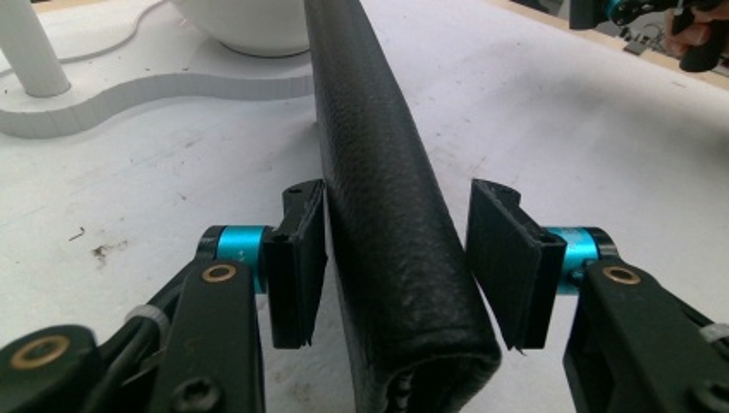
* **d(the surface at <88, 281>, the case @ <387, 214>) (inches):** 5.1
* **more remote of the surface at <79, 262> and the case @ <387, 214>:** surface at <79, 262>
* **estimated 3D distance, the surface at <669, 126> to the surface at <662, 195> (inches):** 4.2
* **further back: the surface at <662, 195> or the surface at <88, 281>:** surface at <662, 195>
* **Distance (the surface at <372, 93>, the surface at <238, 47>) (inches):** 6.2
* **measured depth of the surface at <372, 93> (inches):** 5.2
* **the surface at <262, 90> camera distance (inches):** 9.5
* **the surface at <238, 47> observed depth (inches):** 9.7
